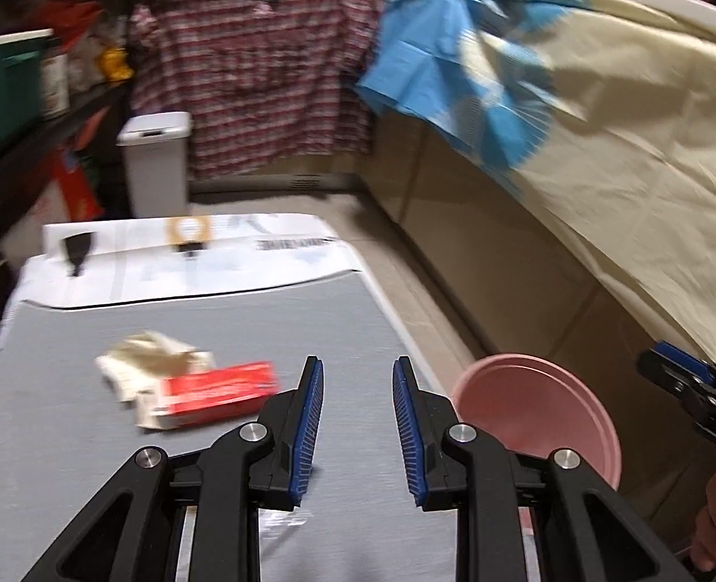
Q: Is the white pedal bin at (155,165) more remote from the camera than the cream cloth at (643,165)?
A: Yep.
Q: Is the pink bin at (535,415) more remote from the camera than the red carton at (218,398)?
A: Yep.
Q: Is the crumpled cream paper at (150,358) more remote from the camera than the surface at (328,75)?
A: Nope.
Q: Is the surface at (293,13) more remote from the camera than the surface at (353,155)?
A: Nope.
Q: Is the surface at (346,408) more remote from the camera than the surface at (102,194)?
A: Nope.
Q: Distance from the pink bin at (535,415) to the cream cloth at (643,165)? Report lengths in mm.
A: 385
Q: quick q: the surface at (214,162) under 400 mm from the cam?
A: Nope.
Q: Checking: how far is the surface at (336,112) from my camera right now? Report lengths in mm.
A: 1043
